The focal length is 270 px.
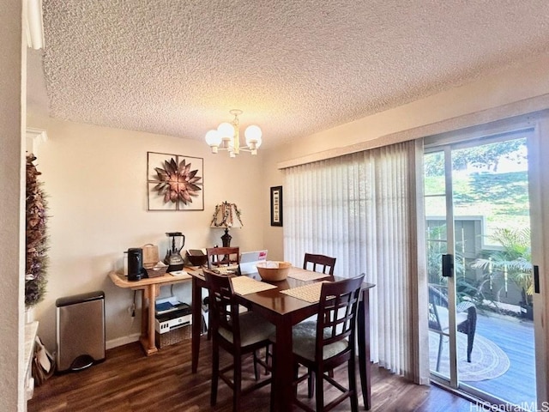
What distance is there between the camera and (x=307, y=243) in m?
3.36

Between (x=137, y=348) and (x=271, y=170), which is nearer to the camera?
(x=137, y=348)

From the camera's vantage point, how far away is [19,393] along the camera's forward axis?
31.0 inches

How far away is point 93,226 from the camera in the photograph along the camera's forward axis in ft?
9.41

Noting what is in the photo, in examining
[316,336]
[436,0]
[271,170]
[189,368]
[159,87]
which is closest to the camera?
[436,0]

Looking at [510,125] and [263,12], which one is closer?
[263,12]

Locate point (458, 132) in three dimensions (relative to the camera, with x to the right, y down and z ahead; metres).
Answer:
(1.45, -0.58, 2.10)

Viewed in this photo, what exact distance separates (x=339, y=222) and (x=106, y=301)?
2722 mm

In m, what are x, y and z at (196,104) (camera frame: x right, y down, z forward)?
(-0.69, -0.90, 2.35)

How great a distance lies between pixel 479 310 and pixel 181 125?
3.29 metres

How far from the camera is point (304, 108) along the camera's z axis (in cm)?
250

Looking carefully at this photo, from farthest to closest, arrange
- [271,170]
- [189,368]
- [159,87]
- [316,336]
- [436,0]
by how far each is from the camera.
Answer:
[271,170] > [189,368] > [159,87] > [316,336] > [436,0]

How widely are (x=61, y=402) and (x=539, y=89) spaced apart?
406 cm

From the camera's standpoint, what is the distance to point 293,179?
3.55 metres

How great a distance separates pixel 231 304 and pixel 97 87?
6.25ft

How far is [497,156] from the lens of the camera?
2012mm

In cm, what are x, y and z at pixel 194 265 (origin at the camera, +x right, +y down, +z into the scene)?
(-100, 74, 331)

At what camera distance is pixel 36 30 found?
129 cm

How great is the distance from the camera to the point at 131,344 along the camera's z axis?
2994mm

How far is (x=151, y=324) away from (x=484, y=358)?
10.1 feet

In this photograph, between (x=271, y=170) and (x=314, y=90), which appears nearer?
(x=314, y=90)

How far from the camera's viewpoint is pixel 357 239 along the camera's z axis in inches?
109

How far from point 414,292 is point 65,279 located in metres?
3.36
